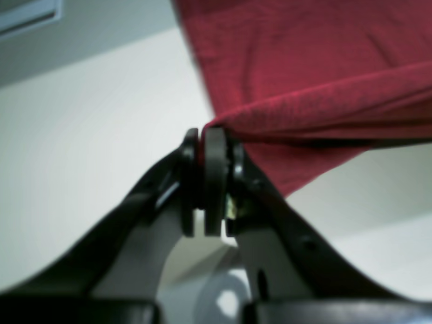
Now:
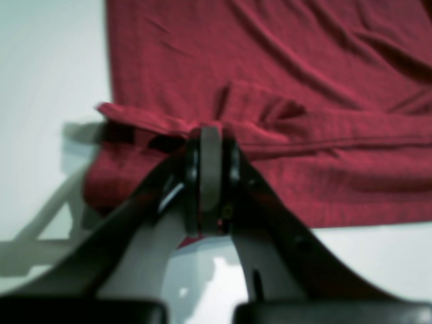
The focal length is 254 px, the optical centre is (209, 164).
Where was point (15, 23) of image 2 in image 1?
[155, 104]
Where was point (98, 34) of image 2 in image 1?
[205, 95]
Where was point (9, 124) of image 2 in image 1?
hidden
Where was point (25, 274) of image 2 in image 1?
[211, 247]
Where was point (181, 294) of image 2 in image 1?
hidden
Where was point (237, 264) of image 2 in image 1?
[349, 216]
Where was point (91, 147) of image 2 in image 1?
hidden
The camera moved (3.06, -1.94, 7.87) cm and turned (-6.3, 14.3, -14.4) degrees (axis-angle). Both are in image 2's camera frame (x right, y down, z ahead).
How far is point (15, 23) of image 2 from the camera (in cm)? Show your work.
Match in image 1: (155, 104)
Lens distortion: small
With the camera's turn undone = (155, 104) rotated by (6.3, -14.3, 14.4) degrees = (104, 46)
Disparity in x = 104 − 15 = 89 px
Pixels from centre = 104 − 209 = -105 px
Depth = (focal length × move right − pixels from centre × move ahead) ÷ disparity = (254 × 3.06 − (-105) × 7.87) ÷ 89 = (777.24 − (-826.35)) ÷ 89 = 1603.59 ÷ 89 = 18.0 cm
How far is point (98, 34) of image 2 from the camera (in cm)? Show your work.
Match in image 1: (205, 95)
Lens distortion: small
With the camera's turn undone = (205, 95) rotated by (6.3, -14.3, 14.4) degrees = (162, 55)
Disparity in x = 162 − 98 = 64 px
Pixels from centre = 162 − 209 = -47 px
Depth = (focal length × move right − pixels from centre × move ahead) ÷ disparity = (254 × 3.06 − (-47) × 7.87) ÷ 64 = (777.24 − (-369.89)) ÷ 64 = 1147.13 ÷ 64 = 17.9 cm
